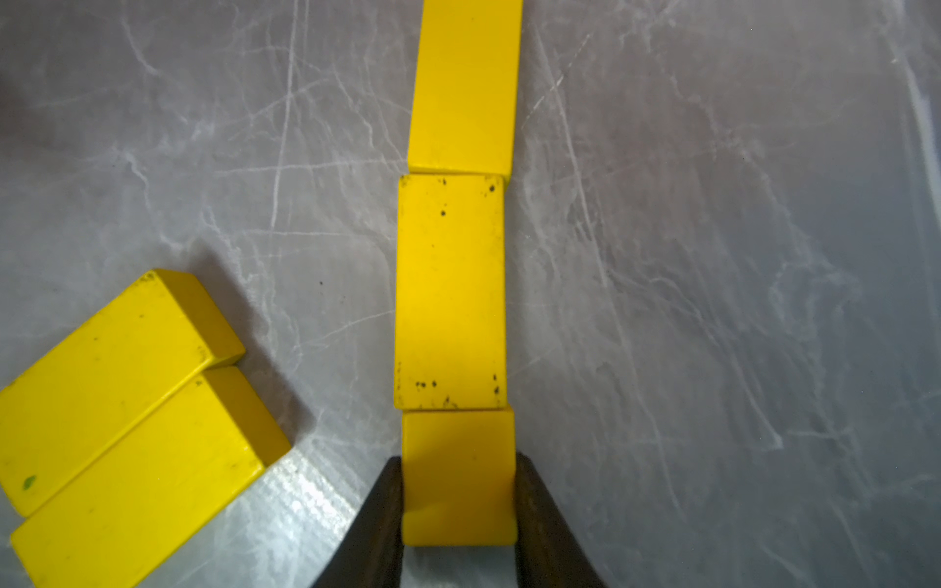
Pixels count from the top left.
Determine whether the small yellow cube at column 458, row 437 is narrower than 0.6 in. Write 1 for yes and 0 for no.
0
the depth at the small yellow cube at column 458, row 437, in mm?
88 mm
